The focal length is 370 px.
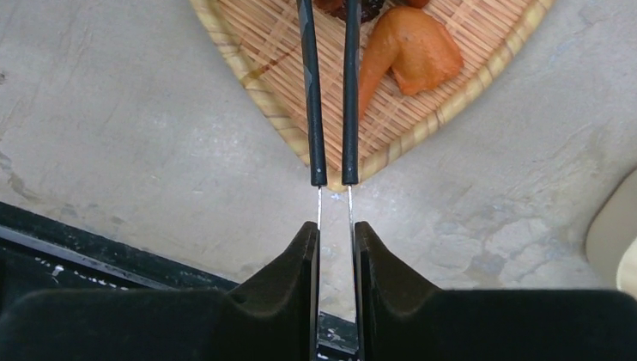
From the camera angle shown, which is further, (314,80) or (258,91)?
(258,91)

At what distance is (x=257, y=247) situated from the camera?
279 millimetres

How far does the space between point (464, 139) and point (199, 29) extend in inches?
6.99

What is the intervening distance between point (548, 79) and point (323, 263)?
19.3 cm

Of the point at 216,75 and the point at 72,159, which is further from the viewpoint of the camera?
the point at 72,159

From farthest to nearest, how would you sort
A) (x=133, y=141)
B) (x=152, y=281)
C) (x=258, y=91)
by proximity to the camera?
(x=152, y=281) → (x=133, y=141) → (x=258, y=91)

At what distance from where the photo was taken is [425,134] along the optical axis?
0.670 feet

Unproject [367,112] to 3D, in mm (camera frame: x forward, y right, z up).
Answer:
(213, 29, 39)

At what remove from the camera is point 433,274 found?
27.2 centimetres

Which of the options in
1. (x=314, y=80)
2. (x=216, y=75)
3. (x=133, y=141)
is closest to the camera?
(x=314, y=80)

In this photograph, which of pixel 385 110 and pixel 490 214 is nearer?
pixel 385 110

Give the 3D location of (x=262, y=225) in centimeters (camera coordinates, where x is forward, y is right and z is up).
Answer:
(27.2, -4.0, -3.2)

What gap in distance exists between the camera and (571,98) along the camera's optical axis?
0.714 ft

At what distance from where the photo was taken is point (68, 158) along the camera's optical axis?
0.884 feet

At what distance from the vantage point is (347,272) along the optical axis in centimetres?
27.9

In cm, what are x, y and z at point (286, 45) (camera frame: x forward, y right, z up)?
(20.9, -1.8, 7.5)

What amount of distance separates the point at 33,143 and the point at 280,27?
195mm

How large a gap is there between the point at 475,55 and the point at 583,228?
0.490 ft

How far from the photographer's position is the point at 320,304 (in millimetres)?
293

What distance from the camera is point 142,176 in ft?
0.88

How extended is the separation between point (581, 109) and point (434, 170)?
3.81 inches

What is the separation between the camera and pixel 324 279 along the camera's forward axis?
284 mm

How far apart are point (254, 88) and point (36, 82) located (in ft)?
0.52
